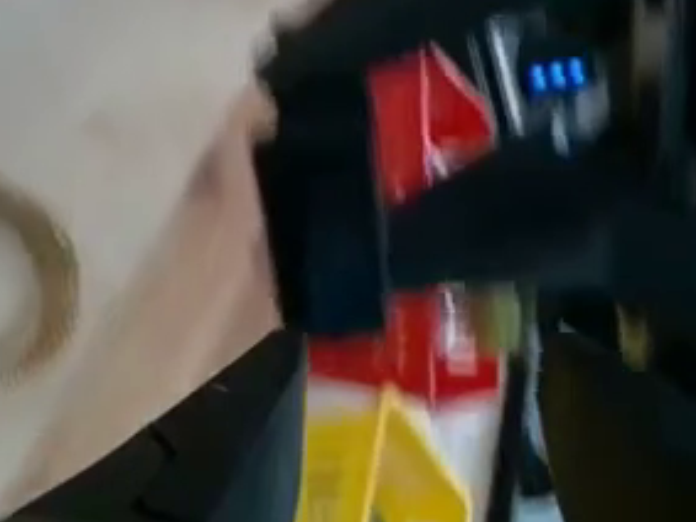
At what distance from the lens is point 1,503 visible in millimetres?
190

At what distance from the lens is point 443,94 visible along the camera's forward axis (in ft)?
1.159

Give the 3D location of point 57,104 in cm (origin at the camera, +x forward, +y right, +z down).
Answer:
(21.3, -7.8, -4.2)

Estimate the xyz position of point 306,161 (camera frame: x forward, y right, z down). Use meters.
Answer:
(0.106, -0.006, -0.013)

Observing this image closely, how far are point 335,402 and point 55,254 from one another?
0.154 m

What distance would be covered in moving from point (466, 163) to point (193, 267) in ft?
0.416

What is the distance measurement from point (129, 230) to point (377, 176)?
0.477 ft

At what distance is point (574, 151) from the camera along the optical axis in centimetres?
17.5

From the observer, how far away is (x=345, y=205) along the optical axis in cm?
11.0

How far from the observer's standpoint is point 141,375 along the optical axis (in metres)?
0.240

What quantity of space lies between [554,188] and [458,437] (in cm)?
39.5

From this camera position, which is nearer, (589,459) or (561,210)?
(589,459)

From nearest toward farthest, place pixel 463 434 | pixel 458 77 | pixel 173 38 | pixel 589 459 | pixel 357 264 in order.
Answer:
pixel 589 459 → pixel 357 264 → pixel 173 38 → pixel 458 77 → pixel 463 434

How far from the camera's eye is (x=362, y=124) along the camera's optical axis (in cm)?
10.6

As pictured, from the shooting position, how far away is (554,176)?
164 mm

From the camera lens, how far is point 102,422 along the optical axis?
224 mm

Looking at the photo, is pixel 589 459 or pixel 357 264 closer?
pixel 589 459

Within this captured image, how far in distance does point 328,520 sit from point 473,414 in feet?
1.086

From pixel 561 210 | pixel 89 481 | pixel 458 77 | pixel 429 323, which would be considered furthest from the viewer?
pixel 458 77

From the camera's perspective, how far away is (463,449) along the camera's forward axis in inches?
21.32

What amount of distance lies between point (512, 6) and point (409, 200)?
0.149 ft

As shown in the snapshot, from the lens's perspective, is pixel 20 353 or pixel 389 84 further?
pixel 389 84

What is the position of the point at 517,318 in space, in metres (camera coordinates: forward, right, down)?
(0.337, 0.071, 0.024)
